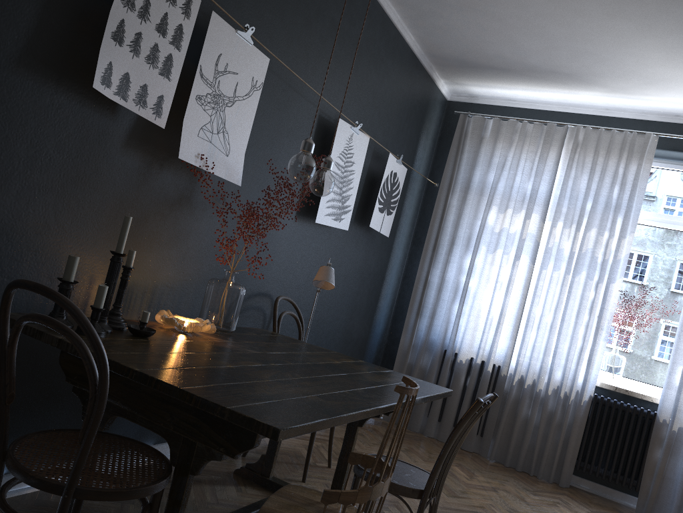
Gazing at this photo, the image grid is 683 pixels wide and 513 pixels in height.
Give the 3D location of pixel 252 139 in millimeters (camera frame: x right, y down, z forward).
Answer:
(-464, -656, 3085)

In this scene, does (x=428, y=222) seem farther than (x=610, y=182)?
Yes

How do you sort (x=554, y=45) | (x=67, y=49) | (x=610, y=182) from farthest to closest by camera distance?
1. (x=610, y=182)
2. (x=554, y=45)
3. (x=67, y=49)

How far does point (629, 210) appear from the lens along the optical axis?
4.50 meters

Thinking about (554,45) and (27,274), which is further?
(554,45)

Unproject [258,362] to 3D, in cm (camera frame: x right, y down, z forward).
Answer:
(-31, 36, 222)

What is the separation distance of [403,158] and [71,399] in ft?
10.8

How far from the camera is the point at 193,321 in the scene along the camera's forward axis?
2513 millimetres

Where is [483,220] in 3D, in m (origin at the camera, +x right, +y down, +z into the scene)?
(1.20, -0.39, 5.00)

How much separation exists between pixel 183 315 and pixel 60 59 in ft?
4.28

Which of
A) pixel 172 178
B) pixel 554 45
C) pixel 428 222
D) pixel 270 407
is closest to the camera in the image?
pixel 270 407

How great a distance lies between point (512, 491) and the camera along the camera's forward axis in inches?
158

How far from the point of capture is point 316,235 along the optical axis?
3.89 metres

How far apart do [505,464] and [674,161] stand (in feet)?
9.23

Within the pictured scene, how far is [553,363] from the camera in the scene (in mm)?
4590

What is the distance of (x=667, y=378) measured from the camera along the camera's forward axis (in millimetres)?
4293

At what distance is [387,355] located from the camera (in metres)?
5.41

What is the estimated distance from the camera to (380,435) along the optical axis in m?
4.62

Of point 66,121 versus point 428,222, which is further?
point 428,222

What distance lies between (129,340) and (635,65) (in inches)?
147

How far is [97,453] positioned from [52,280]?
80 cm

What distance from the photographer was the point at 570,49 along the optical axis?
401cm

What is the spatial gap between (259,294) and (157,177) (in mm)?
1092
